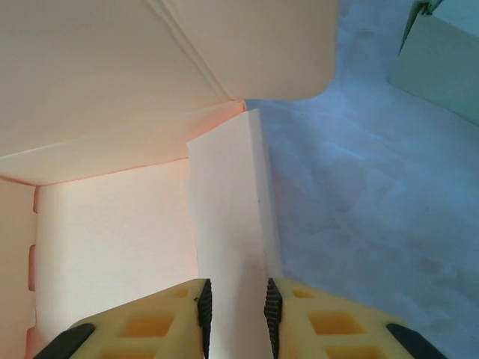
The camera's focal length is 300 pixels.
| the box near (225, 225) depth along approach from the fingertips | 1.0 in |
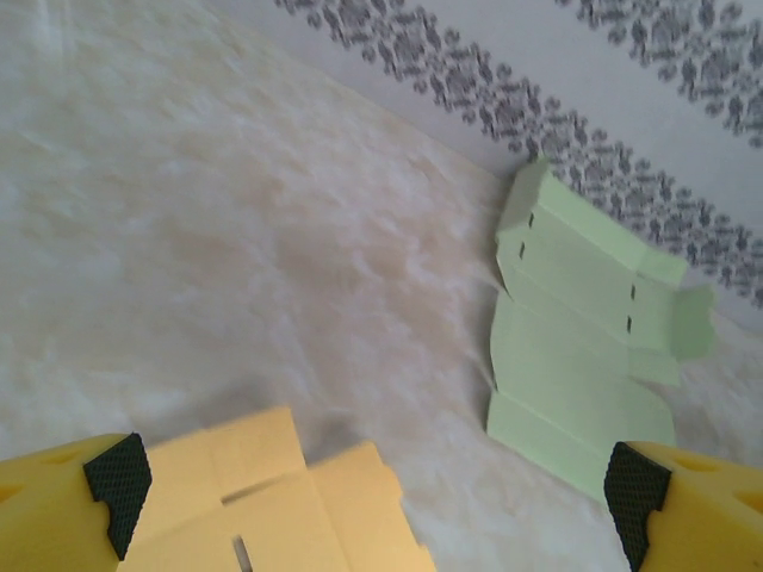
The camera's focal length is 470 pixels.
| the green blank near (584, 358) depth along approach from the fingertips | 11.7 in |
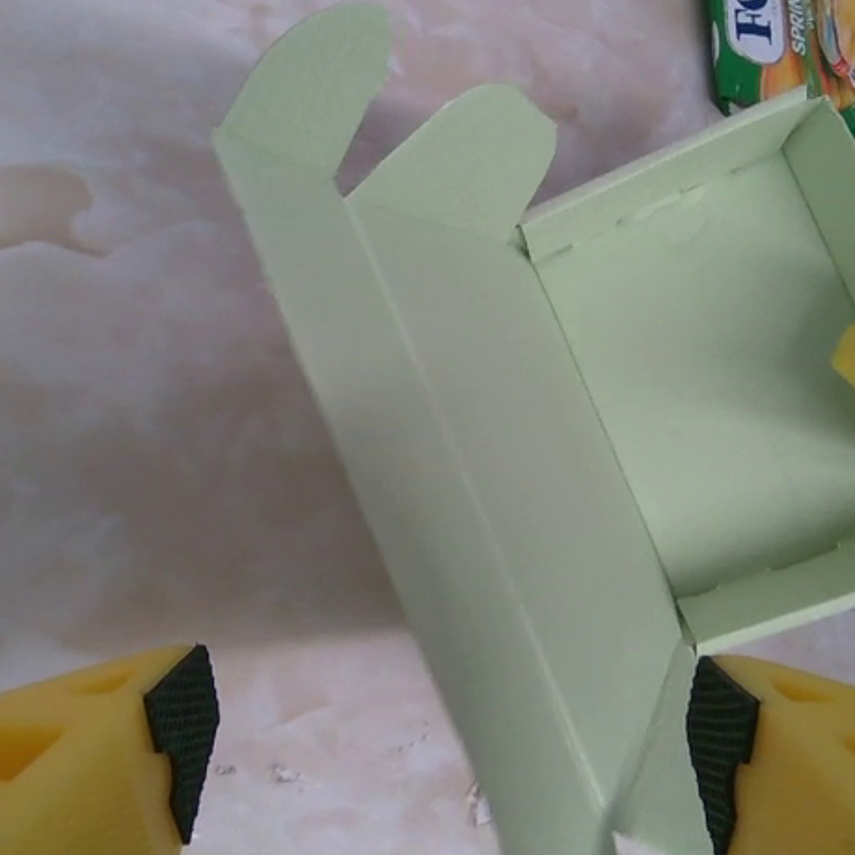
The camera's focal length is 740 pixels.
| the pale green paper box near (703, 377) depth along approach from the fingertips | 6.9 in |
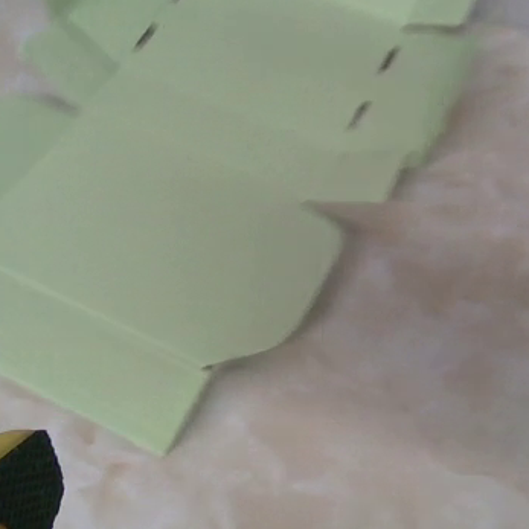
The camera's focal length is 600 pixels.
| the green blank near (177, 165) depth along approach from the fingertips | 9.4 in |
